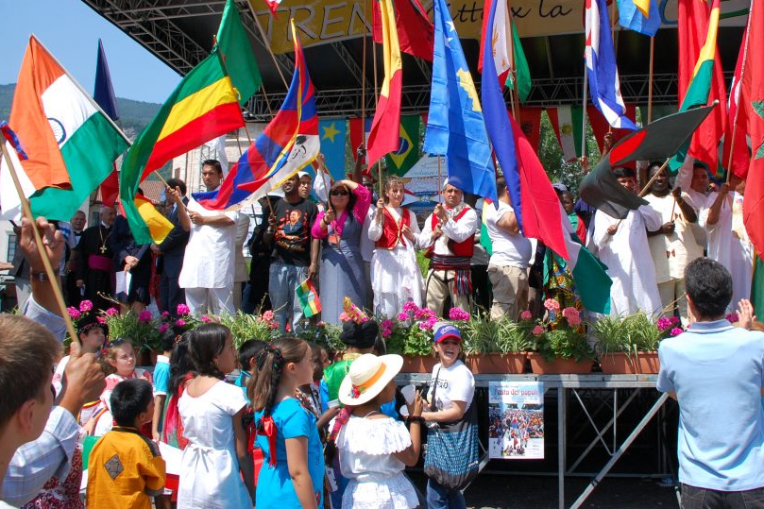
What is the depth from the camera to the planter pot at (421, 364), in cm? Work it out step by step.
Edges: (404, 360), (437, 362)
Real span parallel to the image plane ≈ 25.1 cm
Span in the image = √((437 - 404)² + (362 - 360)²) = 33 px
Focal length ≈ 830 px
Distance = focal length × real span / span in the image = 830 × 25.1 / 33 = 631.3 cm
